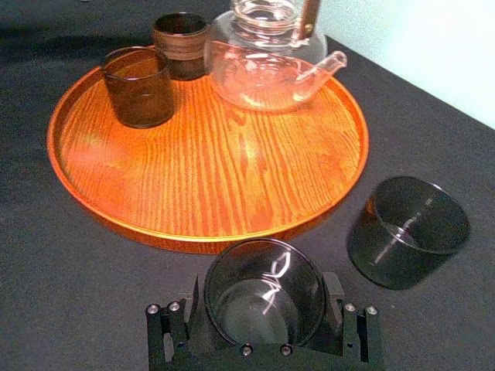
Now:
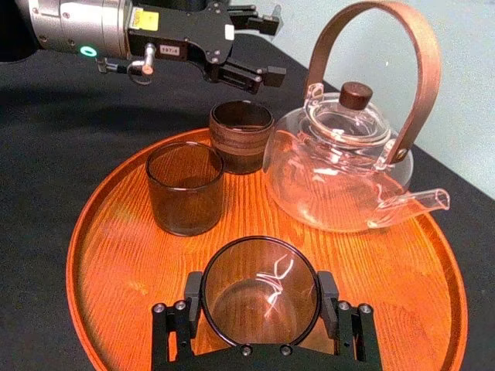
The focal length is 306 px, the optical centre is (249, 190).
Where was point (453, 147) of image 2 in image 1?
[372, 39]
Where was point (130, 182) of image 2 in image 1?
[90, 95]
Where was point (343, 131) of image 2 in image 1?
[265, 19]
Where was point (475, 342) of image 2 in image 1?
[375, 169]
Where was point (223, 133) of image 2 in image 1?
[166, 40]
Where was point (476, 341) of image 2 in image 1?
[376, 168]
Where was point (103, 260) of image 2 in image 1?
[79, 150]
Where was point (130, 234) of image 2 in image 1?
[99, 132]
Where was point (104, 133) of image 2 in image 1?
[56, 60]
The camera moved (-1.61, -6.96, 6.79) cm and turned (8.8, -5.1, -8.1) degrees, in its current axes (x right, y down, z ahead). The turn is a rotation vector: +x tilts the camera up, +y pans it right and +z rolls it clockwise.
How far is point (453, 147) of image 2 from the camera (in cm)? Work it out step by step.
Match in image 1: (372, 39)
Lens distortion: small
With the camera's turn undone = (372, 39) rotated by (-8.8, 5.1, 8.1) degrees = (413, 109)
Parallax in x = 413 - 453 = -40 px
Pixels from centre = 413 - 249 = 164 px
Depth = (focal length * move right - pixels from centre * move ahead) / parallax = (306 * (-1.61) - 164 * 6.79) / (-40) = (-492.66 - 1113.56) / (-40) = -1606.22 / (-40) = 40.2 cm
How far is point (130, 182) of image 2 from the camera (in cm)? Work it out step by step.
Match in image 1: (90, 95)
Lens distortion: small
With the camera's turn undone = (90, 95) rotated by (-8.8, 5.1, 8.1) degrees = (139, 129)
Parallax in y = 129 - 182 = -53 px
Pixels from centre = 129 - 190 = -61 px
Depth = (focal length * move down - pixels from centre * move ahead) / parallax = (306 * (-6.96) - (-61) * 6.79) / (-53) = (-2129.76 - (-414.19)) / (-53) = -1715.57 / (-53) = 32.4 cm
